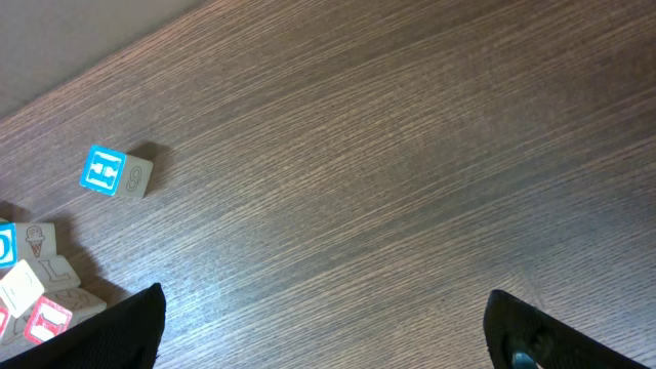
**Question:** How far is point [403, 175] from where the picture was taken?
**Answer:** About 0.229 m.

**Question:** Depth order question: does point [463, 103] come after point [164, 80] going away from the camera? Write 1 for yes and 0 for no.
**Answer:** 0

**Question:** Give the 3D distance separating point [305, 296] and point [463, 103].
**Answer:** Close to 0.172 m.

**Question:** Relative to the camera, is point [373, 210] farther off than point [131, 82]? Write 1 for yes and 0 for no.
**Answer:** 0

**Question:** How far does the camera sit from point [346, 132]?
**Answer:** Roughly 0.238 m.

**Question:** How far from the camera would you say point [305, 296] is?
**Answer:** Approximately 0.229 m.

